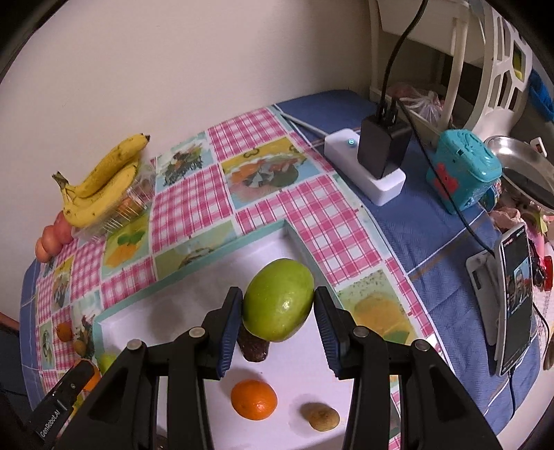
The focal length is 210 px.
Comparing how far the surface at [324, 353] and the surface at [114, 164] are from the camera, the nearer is the surface at [324, 353].
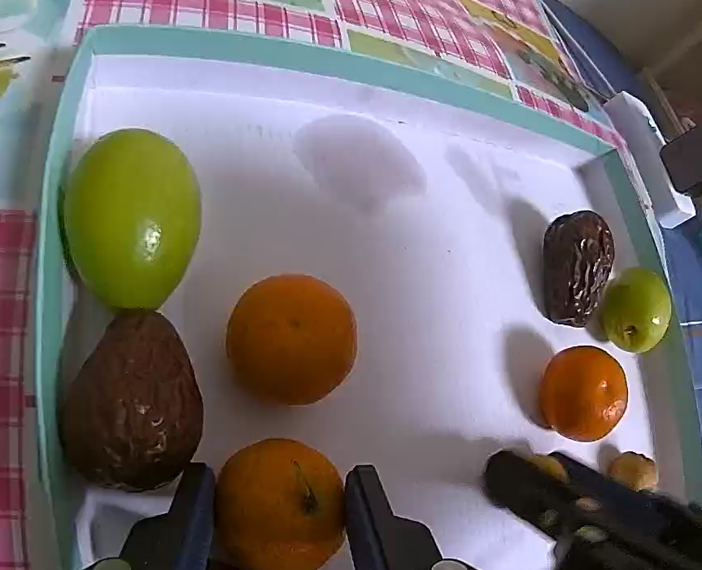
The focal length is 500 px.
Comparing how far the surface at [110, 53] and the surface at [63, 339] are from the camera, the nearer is the surface at [63, 339].
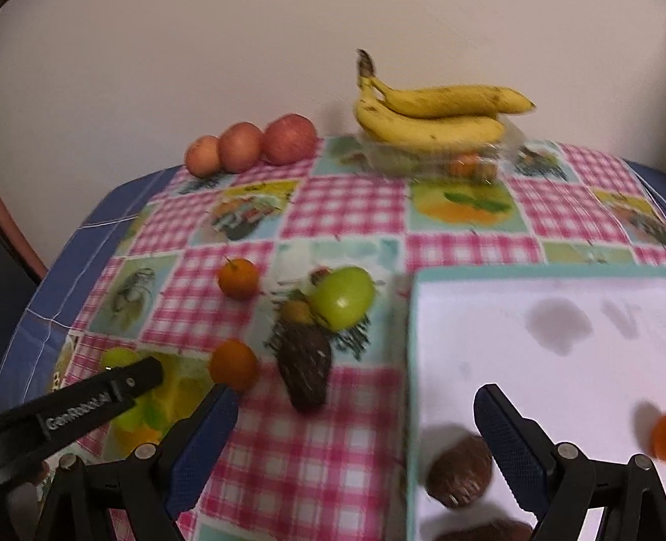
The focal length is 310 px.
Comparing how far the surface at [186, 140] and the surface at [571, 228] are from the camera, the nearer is the surface at [571, 228].
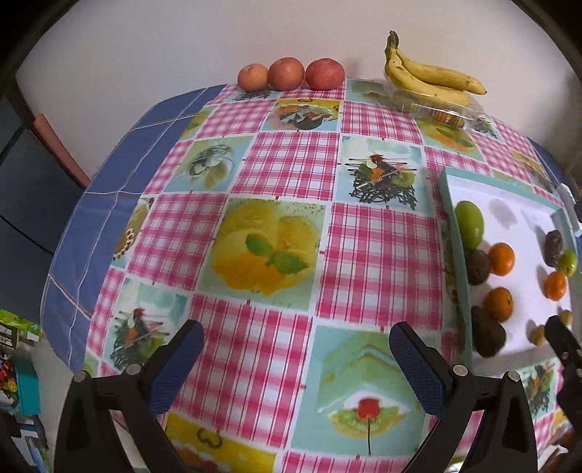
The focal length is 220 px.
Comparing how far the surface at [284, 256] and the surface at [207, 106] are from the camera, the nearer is the surface at [284, 256].
